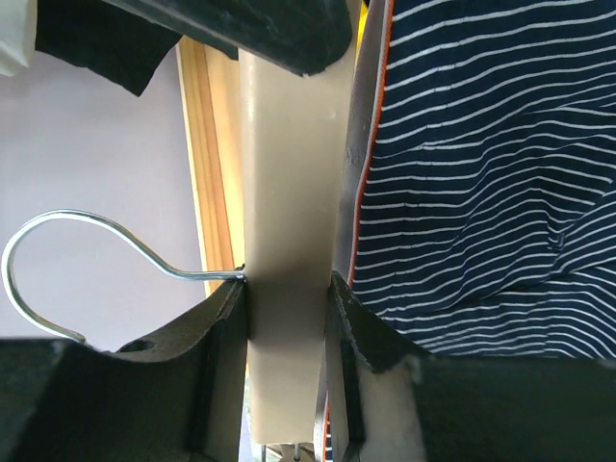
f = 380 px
Q: Please report the distance between the lens and the surface at (204, 138). Answer in m.
A: 0.624 meters.
Q: Pick the farther one: the surface at (33, 201) or the surface at (264, 61).
A: The surface at (33, 201).
Q: Estimate the camera's range to the surface at (282, 338). Answer in m.
A: 0.133 meters.
Q: Is the surface at (259, 225) nearer than 0.2 meters to the camera or not? Write 1 for yes and 0 for no.
A: 1
Q: What's the distance to the surface at (526, 419) from the camera position (m)?
A: 0.030 meters.
Q: Judging from the image, how far is the surface at (120, 22) from the surface at (264, 61) (m)?
A: 0.508 meters.
